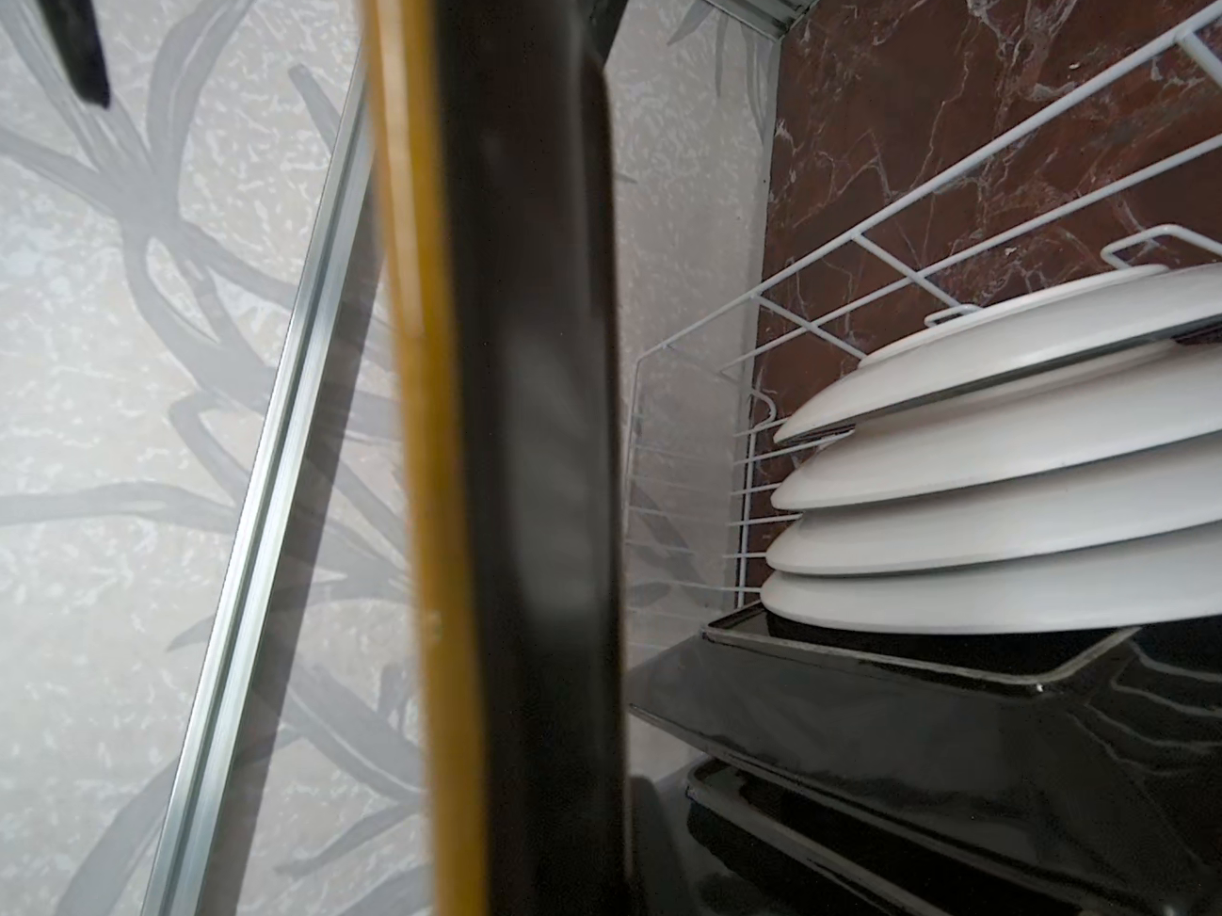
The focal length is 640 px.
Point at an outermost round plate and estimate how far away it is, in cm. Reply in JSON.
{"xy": [1220, 476], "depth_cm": 16.4}
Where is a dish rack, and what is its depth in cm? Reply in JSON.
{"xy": [693, 488], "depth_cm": 60.8}
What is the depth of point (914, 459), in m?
0.20
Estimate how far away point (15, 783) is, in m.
0.39
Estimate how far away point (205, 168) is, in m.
0.48
